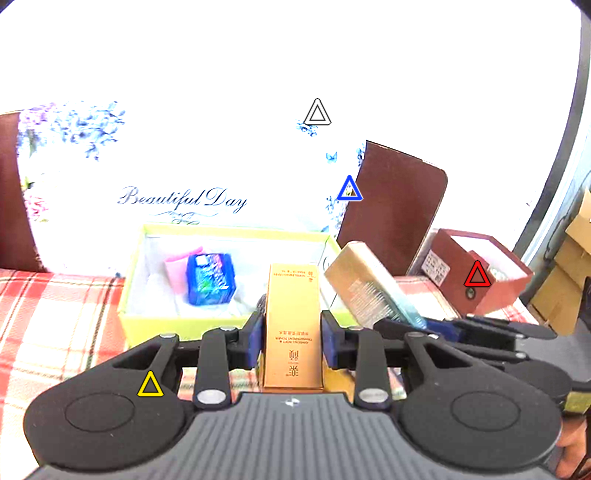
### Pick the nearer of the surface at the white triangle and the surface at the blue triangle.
surface at the white triangle

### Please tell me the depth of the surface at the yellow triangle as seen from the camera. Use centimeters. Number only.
6.1

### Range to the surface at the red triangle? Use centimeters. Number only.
44.0

